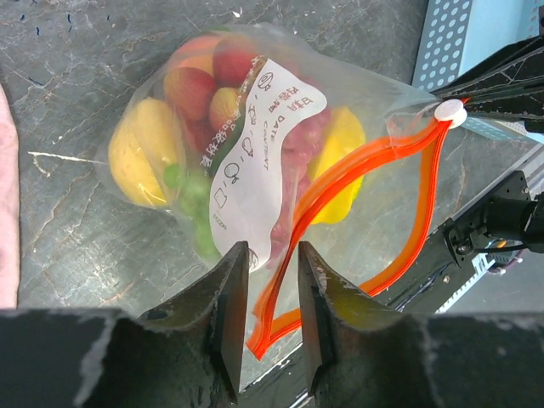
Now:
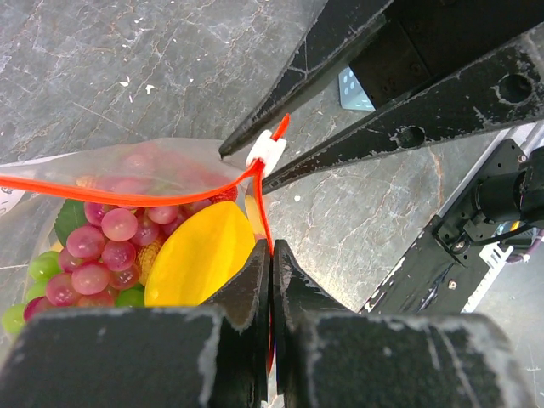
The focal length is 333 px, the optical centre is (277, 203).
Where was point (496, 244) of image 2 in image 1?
[485, 255]
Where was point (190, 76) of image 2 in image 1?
[295, 28]
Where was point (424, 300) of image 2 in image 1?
[422, 286]
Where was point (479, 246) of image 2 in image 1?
[475, 253]
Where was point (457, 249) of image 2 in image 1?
[460, 251]
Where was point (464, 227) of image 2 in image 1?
[470, 234]
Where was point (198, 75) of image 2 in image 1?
[302, 29]
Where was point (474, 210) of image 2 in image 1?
[480, 222]
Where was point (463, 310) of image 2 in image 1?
[447, 302]
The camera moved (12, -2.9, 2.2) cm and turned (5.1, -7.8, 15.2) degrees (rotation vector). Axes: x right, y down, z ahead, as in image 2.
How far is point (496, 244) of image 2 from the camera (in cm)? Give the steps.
Same point in image 1: (485, 255)
Lens distortion: small
With the camera's turn undone = (485, 255) rotated by (-5.1, 7.8, -15.2) degrees = (568, 223)
Shift in x = 568 - 496 = 72 px
Pixels from centre = 568 - 277 = 291 px
Depth = (focal length * move right - pixels from centre * move ahead) / shift = (333 * 12 - 291 * 2.2) / 72 = (3996 - 640.2) / 72 = 3355.8 / 72 = 46.6 cm
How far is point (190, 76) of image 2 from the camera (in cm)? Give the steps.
Same point in image 1: (295, 28)
Lens distortion: small
With the camera's turn undone = (295, 28) rotated by (-5.1, 7.8, -15.2) degrees = (297, 58)
Shift in x = 297 - 190 = 107 px
Pixels from centre = 297 - 277 = 20 px
Depth = (focal length * move right - pixels from centre * move ahead) / shift = (333 * 12 - 20 * 2.2) / 107 = (3996 - 44) / 107 = 3952 / 107 = 36.9 cm
